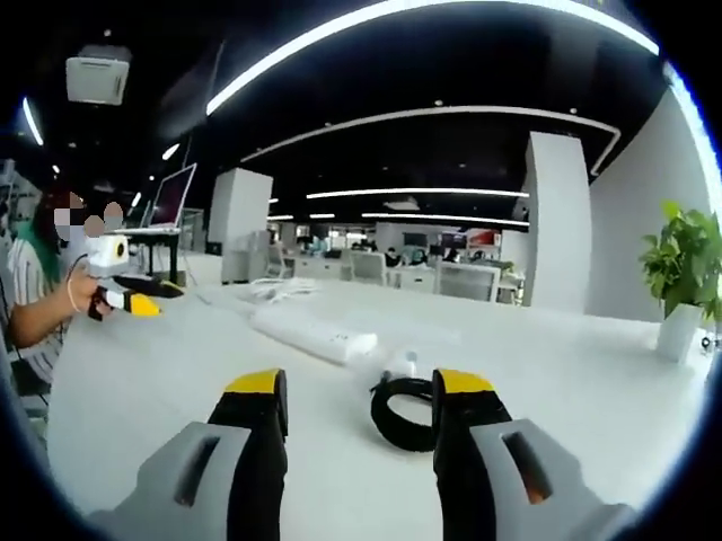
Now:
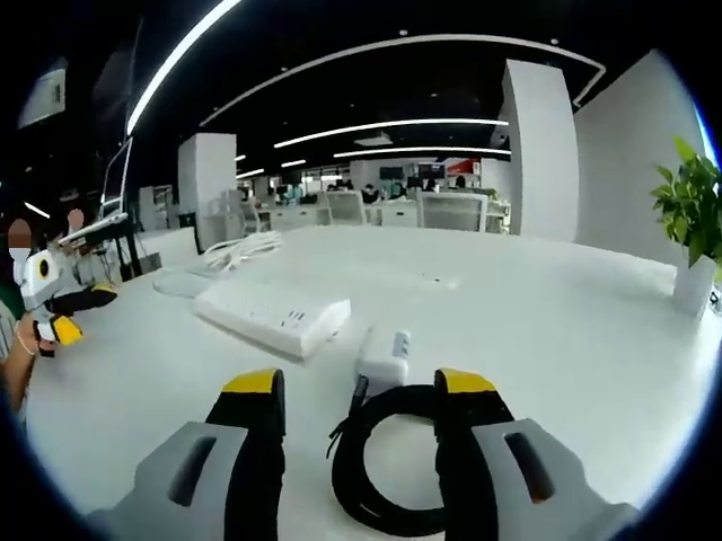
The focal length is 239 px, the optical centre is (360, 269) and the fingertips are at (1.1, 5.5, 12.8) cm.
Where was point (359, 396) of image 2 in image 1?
[381, 384]
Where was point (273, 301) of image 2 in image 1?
[318, 327]
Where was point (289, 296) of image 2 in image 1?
[330, 326]
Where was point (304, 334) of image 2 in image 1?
[348, 348]
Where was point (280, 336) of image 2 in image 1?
[328, 348]
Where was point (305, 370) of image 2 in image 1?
[345, 371]
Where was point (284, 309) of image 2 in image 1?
[331, 332]
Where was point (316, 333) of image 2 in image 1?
[355, 349]
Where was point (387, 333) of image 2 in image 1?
[406, 349]
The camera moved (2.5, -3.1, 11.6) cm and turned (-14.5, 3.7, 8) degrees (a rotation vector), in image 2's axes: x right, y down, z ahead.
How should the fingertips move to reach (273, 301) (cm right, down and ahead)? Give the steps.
In image 1: (318, 327)
Lens distortion: too large to triangulate
Estimated depth ≈ 25.7 cm
Right of the camera ≈ -9.9 cm
Down from the camera ≈ 3.7 cm
From the fingertips = (right, down, depth) - fingertips = (-9.9, 3.7, 25.7) - (1.1, 5.5, 12.8) = (-11.0, -1.8, 12.9) cm
Between the fingers? no
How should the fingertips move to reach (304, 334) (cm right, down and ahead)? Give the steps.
In image 1: (348, 348)
Lens distortion: small
Without the rotation = (348, 348) rotated by (14.5, -3.7, -8) degrees = (340, 287)
Shift in y = 287 - 334 = -47 px
Pixels from centre = 287 - 269 = 18 px
Depth = (focal length × move down - pixels from centre × move ahead) / shift = (239 × (-3.1) - 18 × 11.6) / (-47) = (-740.9 - 208.8) / (-47) = -949.7 / (-47) = 20.2 cm
Right of the camera ≈ -5.0 cm
Down from the camera ≈ 5.8 cm
From the fingertips = (right, down, depth) - fingertips = (-5.0, 5.8, 20.2) - (1.1, 5.5, 12.8) = (-6.1, 0.3, 7.4) cm
Between the fingers? no
